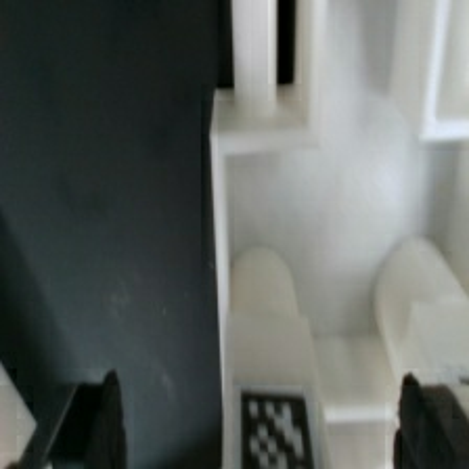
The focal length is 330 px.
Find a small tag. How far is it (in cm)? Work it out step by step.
Position in the image: (273, 430)
Edges: (241, 429), (308, 429)
Size in pixels = 308 - 241 = 67 px
Actual size ~ 2.0 cm
Distance from the camera = focal length * actual size / size in pixels = 330 * 2.0 / 67 = 9.9 cm
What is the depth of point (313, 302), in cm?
15.2
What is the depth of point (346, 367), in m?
0.146
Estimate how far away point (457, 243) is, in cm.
14.5
